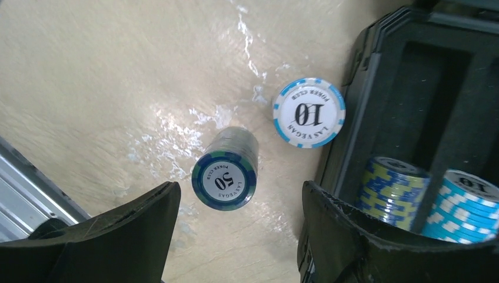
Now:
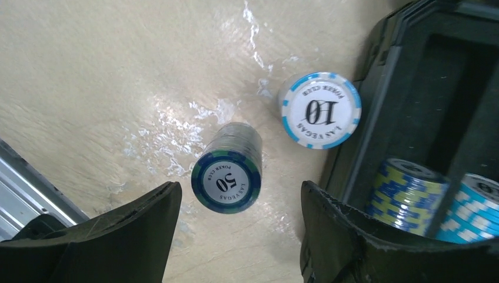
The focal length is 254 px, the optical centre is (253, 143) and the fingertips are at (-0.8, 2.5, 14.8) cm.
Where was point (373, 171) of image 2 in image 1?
[361, 168]
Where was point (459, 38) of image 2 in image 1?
[433, 45]
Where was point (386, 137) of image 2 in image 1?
[372, 137]
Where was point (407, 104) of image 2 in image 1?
[391, 106]
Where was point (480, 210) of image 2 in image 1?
[461, 203]
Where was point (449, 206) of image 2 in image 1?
[434, 200]
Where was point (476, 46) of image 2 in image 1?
[449, 52]
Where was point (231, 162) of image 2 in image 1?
[228, 162]
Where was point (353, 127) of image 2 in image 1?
[339, 127]
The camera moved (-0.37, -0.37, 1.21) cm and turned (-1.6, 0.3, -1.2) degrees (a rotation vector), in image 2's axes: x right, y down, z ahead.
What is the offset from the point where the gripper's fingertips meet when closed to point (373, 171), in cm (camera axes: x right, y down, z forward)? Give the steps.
In image 1: (361, 168)
Lens distortion: small
With the camera's turn undone = (361, 168) rotated by (1.6, -0.3, 1.2) degrees = (359, 163)
Disparity in x = 359 - 373 = -14 px
Pixels from centre = 359 - 253 = 106 px
Depth = (focal length * move right - pixels from centre * move ahead) / disparity = (254 * (-0.37) - 106 * 1.21) / (-14) = (-93.98 - 128.26) / (-14) = -222.24 / (-14) = 15.9 cm
Right of the camera = (x - centre x) * depth / focal length = (373 - 253) * 15.9 / 254 = 7.5 cm
Down from the camera = (y - centre y) * depth / focal length = (171 - 143) * 15.9 / 254 = 1.8 cm
Offset = (right, down, depth) - fingertips = (7.5, 1.8, 15.9) - (-0.8, 2.5, 14.8) = (8.3, -0.7, 1.1) cm
If I closed now, would that point be between the fingertips? no
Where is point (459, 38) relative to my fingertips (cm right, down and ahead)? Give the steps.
In image 1: (433, 45)
Lens distortion: small
With the camera's turn undone = (433, 45) rotated by (1.6, -0.3, 1.2) degrees = (435, 41)
Disparity in x = 435 - 459 = -24 px
Pixels from centre = 435 - 253 = 182 px
Depth = (focal length * move right - pixels from centre * move ahead) / disparity = (254 * (-0.37) - 182 * 1.21) / (-24) = (-93.98 - 220.22) / (-24) = -314.2 / (-24) = 13.1 cm
Right of the camera ~ 10.8 cm
Down from the camera ~ -5.5 cm
Offset = (right, down, depth) - fingertips = (10.8, -5.5, 13.1) - (-0.8, 2.5, 14.8) = (11.6, -8.0, -1.7) cm
If I closed now, would that point be between the fingertips? no
